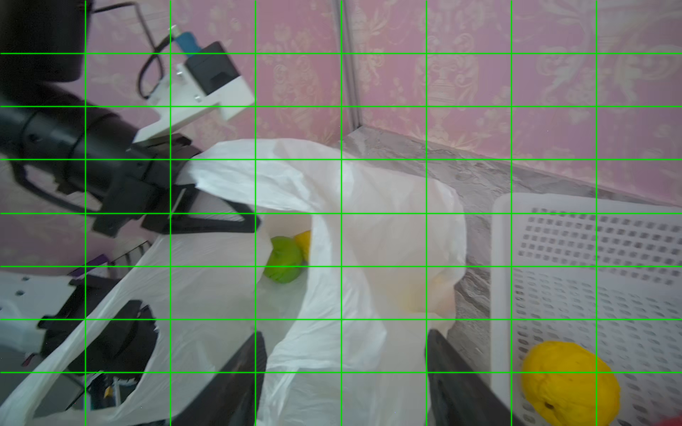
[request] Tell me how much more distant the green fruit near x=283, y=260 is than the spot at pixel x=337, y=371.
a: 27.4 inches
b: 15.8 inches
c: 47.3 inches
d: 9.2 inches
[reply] d
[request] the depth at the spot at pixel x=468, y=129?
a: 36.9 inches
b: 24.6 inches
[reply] b
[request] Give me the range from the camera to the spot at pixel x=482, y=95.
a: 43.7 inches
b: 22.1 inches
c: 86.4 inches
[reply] b
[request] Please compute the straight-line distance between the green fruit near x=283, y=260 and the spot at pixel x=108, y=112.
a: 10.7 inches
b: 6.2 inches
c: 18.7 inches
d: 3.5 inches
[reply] a
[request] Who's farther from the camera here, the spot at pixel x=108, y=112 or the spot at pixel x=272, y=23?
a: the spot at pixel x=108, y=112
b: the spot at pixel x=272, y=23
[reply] b
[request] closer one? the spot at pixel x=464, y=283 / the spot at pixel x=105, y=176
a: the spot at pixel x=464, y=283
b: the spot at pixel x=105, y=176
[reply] b
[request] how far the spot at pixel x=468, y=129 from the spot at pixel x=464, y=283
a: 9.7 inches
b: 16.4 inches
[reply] b
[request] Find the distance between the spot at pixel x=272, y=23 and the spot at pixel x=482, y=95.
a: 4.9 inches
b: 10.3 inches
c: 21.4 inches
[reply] c
